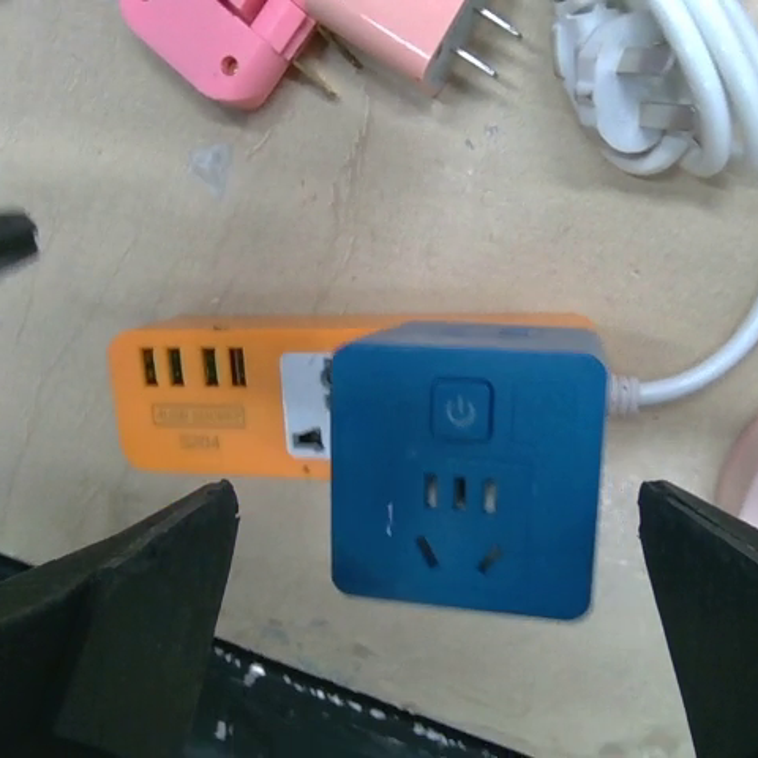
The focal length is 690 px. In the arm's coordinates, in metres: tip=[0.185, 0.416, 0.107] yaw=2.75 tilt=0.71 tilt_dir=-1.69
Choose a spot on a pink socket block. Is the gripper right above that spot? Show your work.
Pink socket block: at (231, 43)
Going straight down, the gripper lands at: (438, 509)
Offset right in the picture: about -0.081 m
Offset up in the picture: about 0.123 m
Picture right, in the arm's axes = (cos(yaw), sin(yaw)) = (cos(2.75), sin(2.75)) = (-0.924, 0.382)
Picture up, in the arm's axes = (-sin(yaw), cos(yaw)) = (-0.382, -0.924)
Move = offset right * picture right + offset up * picture up = -0.081 * (-0.924, 0.382) + 0.123 * (-0.382, -0.924) = (0.028, -0.145) m
Target = tip + move = (0.185, 0.416) + (0.028, -0.145) = (0.213, 0.271) m
Distance to move = sqrt(0.028^2 + (-0.145)^2) = 0.148 m
Lined up (within 0.02 m)? 0.148 >= 0.02, so no
